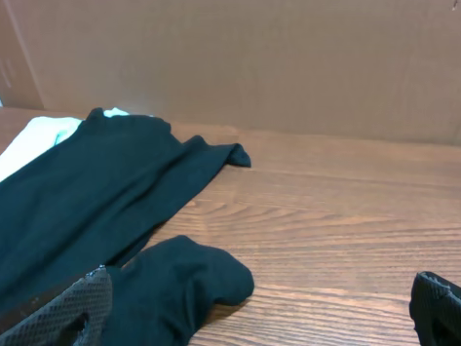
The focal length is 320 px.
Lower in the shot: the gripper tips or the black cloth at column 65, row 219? The gripper tips.
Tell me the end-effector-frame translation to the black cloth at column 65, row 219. 19.5 cm to the left, 10.7 cm down and 18.6 cm forward.
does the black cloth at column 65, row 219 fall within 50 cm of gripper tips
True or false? True.
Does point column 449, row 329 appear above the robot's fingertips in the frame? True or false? False.
